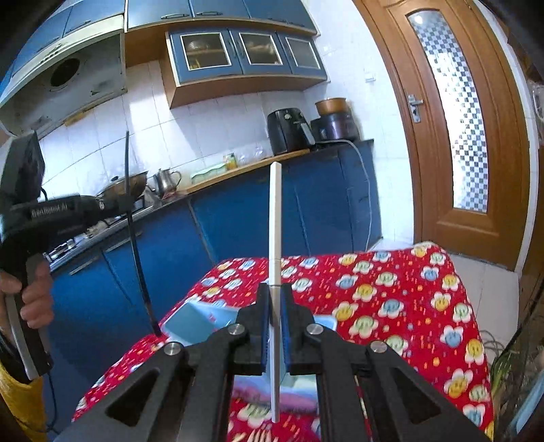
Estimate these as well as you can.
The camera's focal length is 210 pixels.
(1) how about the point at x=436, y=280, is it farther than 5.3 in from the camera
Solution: yes
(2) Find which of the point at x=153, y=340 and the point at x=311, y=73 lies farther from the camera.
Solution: the point at x=311, y=73
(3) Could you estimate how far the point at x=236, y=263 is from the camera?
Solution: 21.4 in
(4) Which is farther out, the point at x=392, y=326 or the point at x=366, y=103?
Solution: the point at x=366, y=103
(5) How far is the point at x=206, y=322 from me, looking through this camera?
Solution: 10.0 in
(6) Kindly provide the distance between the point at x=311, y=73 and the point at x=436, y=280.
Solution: 58.3 in
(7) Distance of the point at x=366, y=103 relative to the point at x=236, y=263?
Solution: 53.3 in
